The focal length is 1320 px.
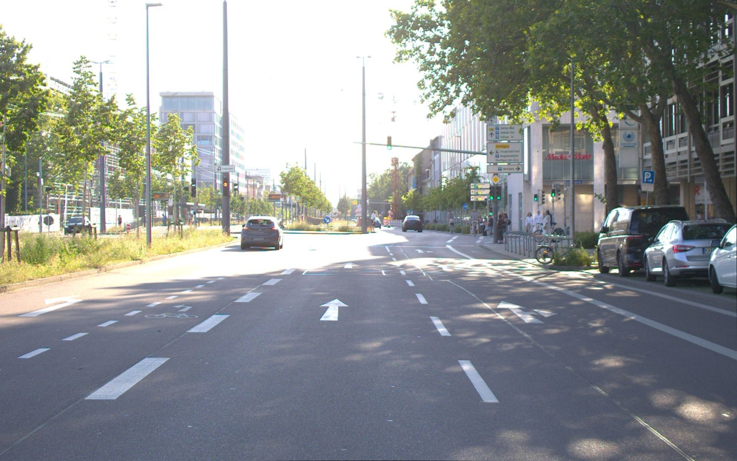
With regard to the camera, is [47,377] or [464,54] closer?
[47,377]

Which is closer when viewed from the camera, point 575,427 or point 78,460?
point 78,460

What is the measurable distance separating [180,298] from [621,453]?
1511 centimetres

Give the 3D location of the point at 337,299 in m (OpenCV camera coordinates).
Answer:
(-0.50, 1.28, 23.16)

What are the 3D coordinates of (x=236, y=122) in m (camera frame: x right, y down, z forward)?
(-7.38, -5.85, 75.11)

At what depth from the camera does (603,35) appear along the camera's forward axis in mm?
29998

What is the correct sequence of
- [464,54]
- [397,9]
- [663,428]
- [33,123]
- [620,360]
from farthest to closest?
[397,9] > [464,54] > [33,123] > [620,360] > [663,428]

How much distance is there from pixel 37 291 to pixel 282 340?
9.70m

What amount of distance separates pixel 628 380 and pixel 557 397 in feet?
5.24

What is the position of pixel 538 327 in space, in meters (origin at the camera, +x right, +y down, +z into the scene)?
(2.34, 1.37, 17.85)

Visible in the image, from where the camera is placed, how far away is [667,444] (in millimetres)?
8808

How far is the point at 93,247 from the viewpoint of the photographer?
3765cm

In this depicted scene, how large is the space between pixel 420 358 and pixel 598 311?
797 centimetres

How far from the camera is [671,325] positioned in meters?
18.6

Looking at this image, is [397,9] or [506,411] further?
[397,9]

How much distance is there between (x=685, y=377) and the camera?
12.6m

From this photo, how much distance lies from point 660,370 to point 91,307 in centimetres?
995

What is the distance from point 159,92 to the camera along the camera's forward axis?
149ft

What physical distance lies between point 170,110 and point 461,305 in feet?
97.7

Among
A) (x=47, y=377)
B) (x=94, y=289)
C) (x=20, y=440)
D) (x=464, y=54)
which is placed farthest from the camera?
(x=464, y=54)

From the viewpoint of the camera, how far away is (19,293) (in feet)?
75.7

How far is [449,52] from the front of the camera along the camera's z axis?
51.9 metres

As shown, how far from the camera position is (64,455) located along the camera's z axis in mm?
8181
